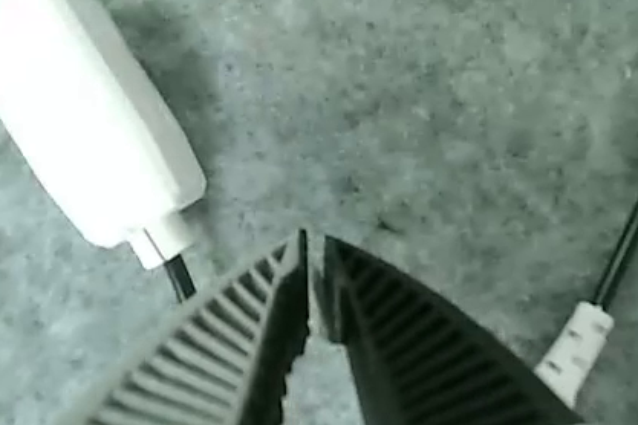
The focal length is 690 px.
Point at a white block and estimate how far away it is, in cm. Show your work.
Location: (77, 104)
Edges: (27, 161), (152, 83)
Size in the image = sqrt((152 - 27)^2 + (161 - 83)^2) = 147 px
Real size: about 2.8 cm
Distance from the camera = focal length * real size / size in the image = 690 * 2.8 / 147 = 13.1 cm
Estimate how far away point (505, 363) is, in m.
0.091
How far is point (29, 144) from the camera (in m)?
0.125
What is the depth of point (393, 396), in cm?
8.7
